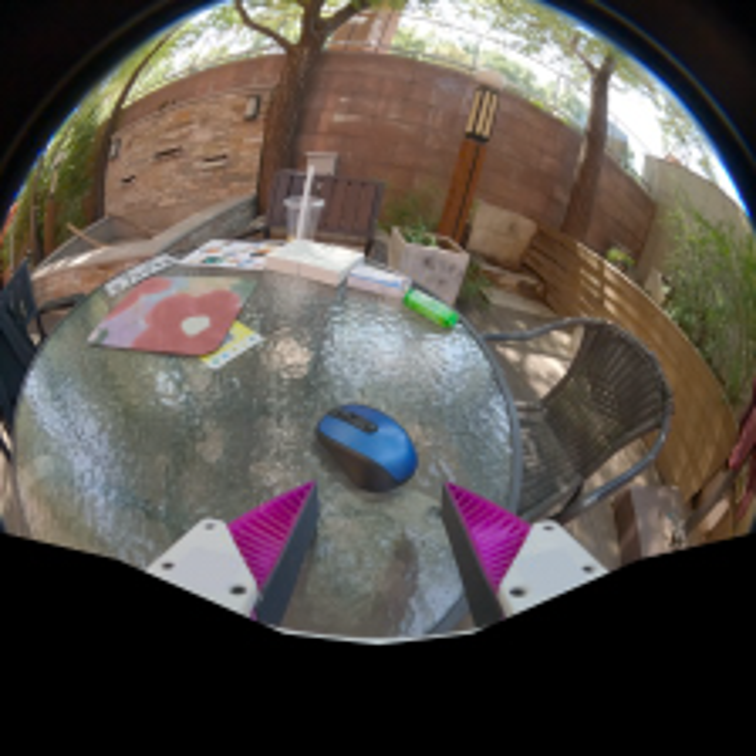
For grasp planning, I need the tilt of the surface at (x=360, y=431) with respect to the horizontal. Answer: Approximately 15 deg
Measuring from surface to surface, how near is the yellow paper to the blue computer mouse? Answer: Approximately 142 millimetres
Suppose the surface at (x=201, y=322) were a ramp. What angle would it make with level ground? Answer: Approximately 0 deg
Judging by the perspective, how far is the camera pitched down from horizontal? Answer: Approximately 41 deg
